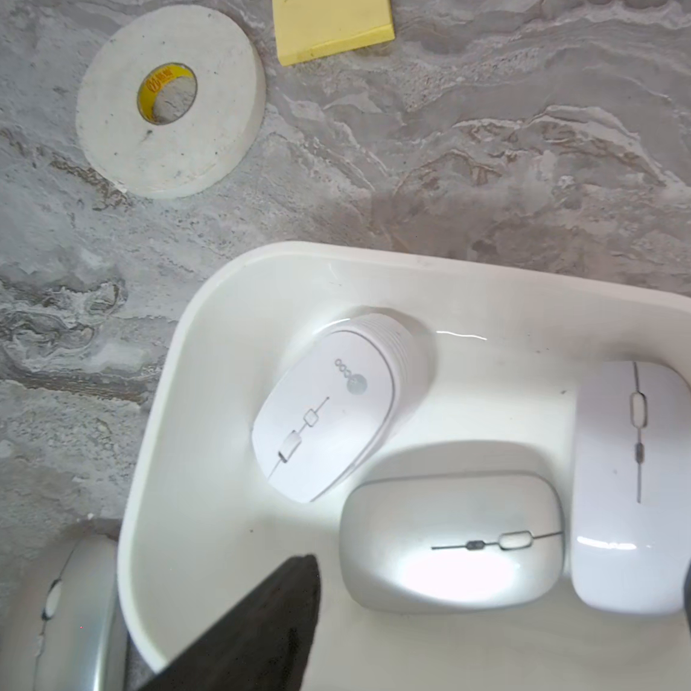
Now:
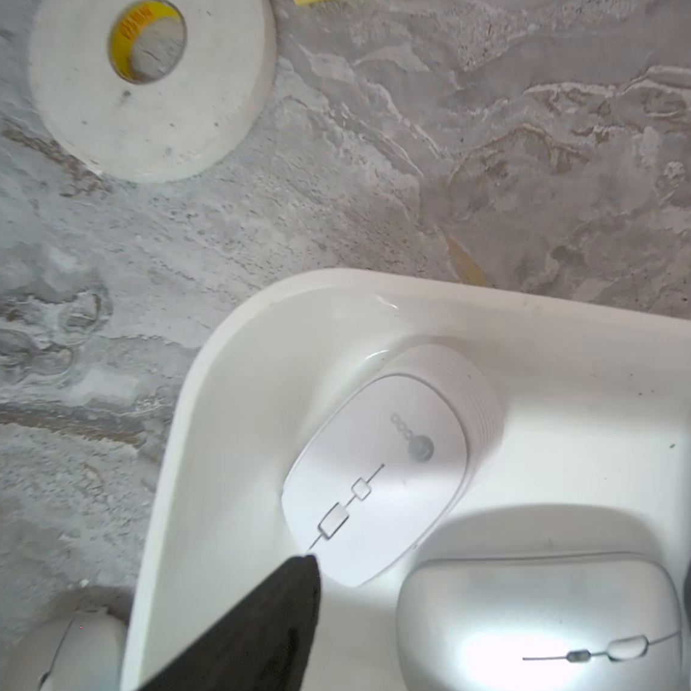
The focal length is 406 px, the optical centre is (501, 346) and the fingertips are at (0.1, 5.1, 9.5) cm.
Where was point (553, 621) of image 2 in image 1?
[459, 522]
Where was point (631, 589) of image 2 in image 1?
[521, 498]
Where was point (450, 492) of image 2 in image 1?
[380, 419]
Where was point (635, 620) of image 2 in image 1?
[524, 521]
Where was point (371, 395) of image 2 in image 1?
[321, 347]
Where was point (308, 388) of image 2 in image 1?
[275, 349]
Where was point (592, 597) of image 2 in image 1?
[489, 503]
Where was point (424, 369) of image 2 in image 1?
[363, 327]
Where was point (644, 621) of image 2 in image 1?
[532, 522]
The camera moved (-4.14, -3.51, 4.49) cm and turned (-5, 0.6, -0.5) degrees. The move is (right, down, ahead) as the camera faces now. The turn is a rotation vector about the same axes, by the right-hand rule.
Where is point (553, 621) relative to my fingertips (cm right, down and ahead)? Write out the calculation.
Match in image 1: (459, 522)
Lens distortion: small
Without the rotation = (459, 522) rotated by (5, -0.6, 0.5) degrees = (455, 481)
Parallax in y = 481 - 621 = -140 px
Pixels from centre = 481 - 346 = 135 px
Depth = (focal length * move down - pixels from centre * move ahead) / parallax = (406 * (-3.51) - 135 * 4.49) / (-140) = (-1425.06 - 606.15) / (-140) = -2031.21 / (-140) = 14.5 cm
Right of the camera ≈ 1.9 cm
Down from the camera ≈ 9.2 cm
Offset = (right, down, depth) - fingertips = (1.9, 9.2, 14.5) - (0.1, 5.1, 9.5) = (1.8, 4.1, 5.0) cm
Would closing now pinch that exact spot? no
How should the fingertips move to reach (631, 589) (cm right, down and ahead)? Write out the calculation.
Match in image 1: (521, 498)
Lens distortion: small
Without the rotation = (521, 498) rotated by (5, -0.6, 0.5) degrees = (515, 459)
Parallax in y = 459 - 589 = -130 px
Pixels from centre = 459 - 346 = 113 px
Depth = (focal length * move down - pixels from centre * move ahead) / parallax = (406 * (-3.51) - 113 * 4.49) / (-130) = (-1425.06 - 507.37) / (-130) = -1932.43 / (-130) = 14.9 cm
Right of the camera ≈ 4.8 cm
Down from the camera ≈ 8.4 cm
Offset = (right, down, depth) - fingertips = (4.8, 8.4, 14.9) - (0.1, 5.1, 9.5) = (4.7, 3.3, 5.4) cm
Would closing now pinch that exact spot? no
